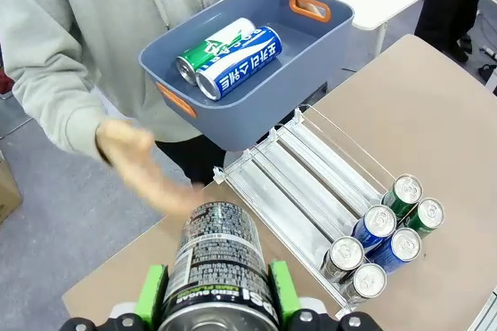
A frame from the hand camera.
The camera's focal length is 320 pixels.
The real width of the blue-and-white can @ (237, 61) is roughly 5.5 centimeters.
